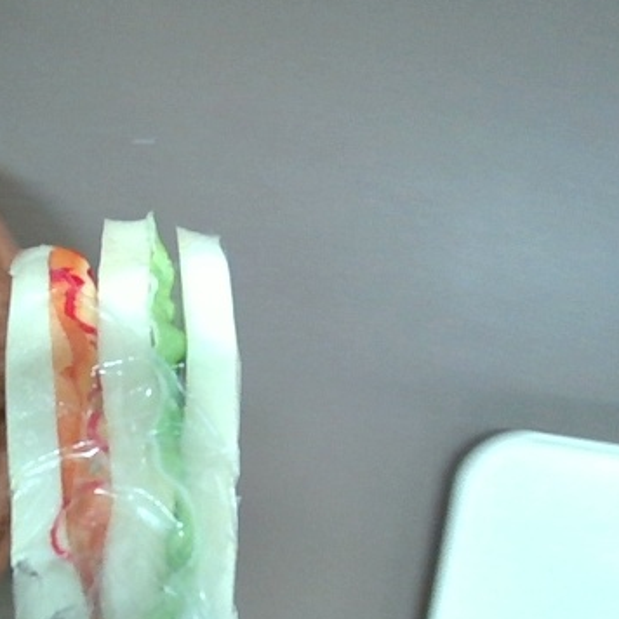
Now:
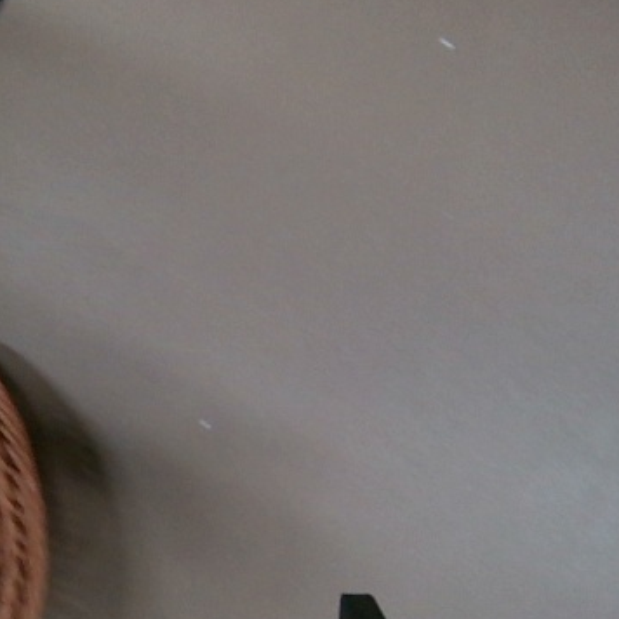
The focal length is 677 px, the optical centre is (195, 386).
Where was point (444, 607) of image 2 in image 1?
[424, 230]
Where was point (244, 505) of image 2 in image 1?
[209, 206]
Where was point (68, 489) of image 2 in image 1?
hidden
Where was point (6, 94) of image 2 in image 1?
out of view
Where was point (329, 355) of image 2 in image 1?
[243, 29]
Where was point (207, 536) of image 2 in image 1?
hidden
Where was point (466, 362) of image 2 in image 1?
out of view
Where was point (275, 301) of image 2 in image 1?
out of view
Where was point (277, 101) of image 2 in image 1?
out of view
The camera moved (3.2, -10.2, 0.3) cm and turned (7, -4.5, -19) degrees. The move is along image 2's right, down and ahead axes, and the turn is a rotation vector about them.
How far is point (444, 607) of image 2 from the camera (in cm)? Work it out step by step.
In image 1: (424, 230)
Lens distortion: small
With the camera's turn undone = (424, 230) rotated by (-7, 4.5, 19) degrees = (506, 403)
Parallax in y = 403 − 607 = -204 px
Pixels from centre = 403 − 386 = 17 px
Depth = (focal length × move down − pixels from centre × move ahead) / parallax = (677 × (-10.2) − 17 × 0.3) / (-204) = (-6905.4 − 5.1) / (-204) = -6910.5 / (-204) = 33.9 cm
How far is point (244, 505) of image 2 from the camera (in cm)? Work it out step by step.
In image 1: (209, 206)
Lens distortion: small
With the camera's turn undone = (209, 206) rotated by (-7, 4.5, 19) degrees = (304, 312)
Parallax in y = 312 − 505 = -193 px
Pixels from centre = 312 − 386 = -74 px
Depth = (focal length × move down − pixels from centre × move ahead) / parallax = (677 × (-10.2) − (-74) × 0.3) / (-193) = (-6905.4 − (-22.2)) / (-193) = -6883.2 / (-193) = 35.7 cm
